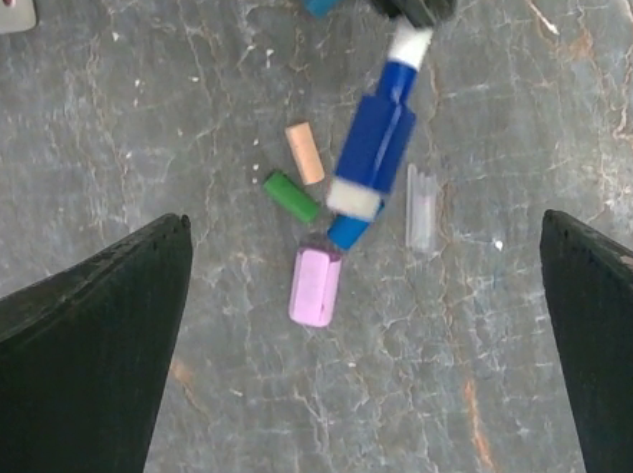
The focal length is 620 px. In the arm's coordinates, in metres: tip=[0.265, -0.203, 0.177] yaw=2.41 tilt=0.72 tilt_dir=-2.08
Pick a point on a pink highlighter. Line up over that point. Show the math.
Pink highlighter: at (317, 263)
Where the gripper would land: (372, 213)
Offset right in the image ~ -0.055 m
Offset up in the image ~ -0.069 m
Image right, in the arm's axes = (cos(yaw), sin(yaw)) = (cos(2.41), sin(2.41)) = (-0.744, 0.668)
Image up, in the arm's axes = (-sin(yaw), cos(yaw)) = (-0.668, -0.744)
Move = offset right * image right + offset up * image up = -0.055 * (-0.744, 0.668) + (-0.069) * (-0.668, -0.744) = (0.087, 0.015) m
Goal = tip + move = (0.265, -0.203) + (0.087, 0.015) = (0.352, -0.188) m
Length of the move = sqrt(0.087**2 + 0.015**2) = 0.088 m
Lined up before moving (within 0.02 m)? 0.088 >= 0.02, so no
